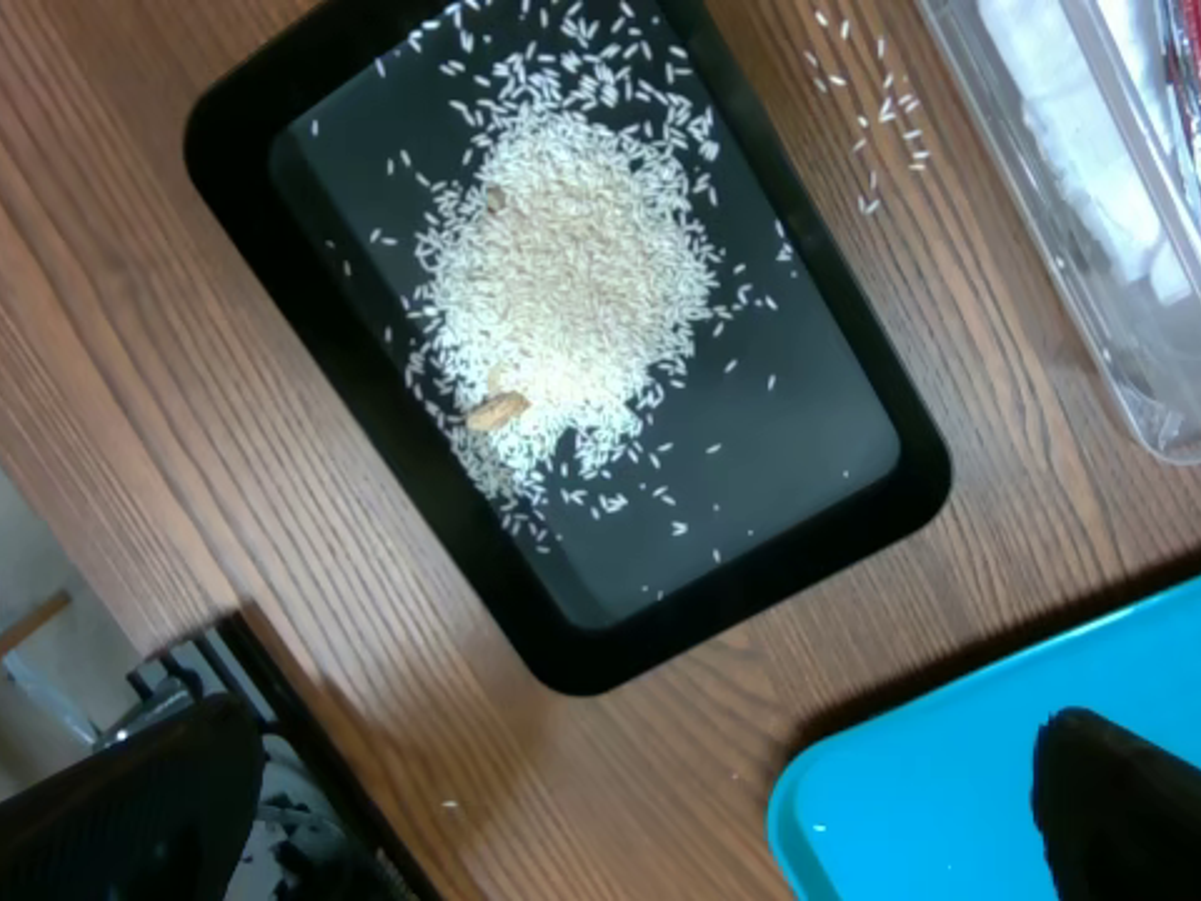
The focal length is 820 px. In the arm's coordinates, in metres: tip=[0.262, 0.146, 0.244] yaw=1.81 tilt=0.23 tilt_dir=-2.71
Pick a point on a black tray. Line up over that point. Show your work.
Black tray: pixel (824, 479)
Spot straight below the gripper: (676, 396)
Gap right in the image ≈ 0.063 m
Gap up in the image ≈ -0.035 m
Image right, in the arm's axes = (cos(yaw), sin(yaw)) = (cos(1.81), sin(1.81)) = (-0.237, 0.972)
Image up, in the arm's axes = (-sin(yaw), cos(yaw)) = (-0.972, -0.237)
Move = gap right * image right + gap up * image up = 0.063 * (-0.237, 0.972) + (-0.035) * (-0.972, -0.237) = (0.019, 0.070) m
Goal = tip + move = (0.262, 0.146) + (0.019, 0.070) = (0.281, 0.216) m
Distance to move = sqrt(0.019^2 + 0.070^2) = 0.073 m
Lined up to begin with (within 0.02 m)? 0.073 >= 0.02, so no
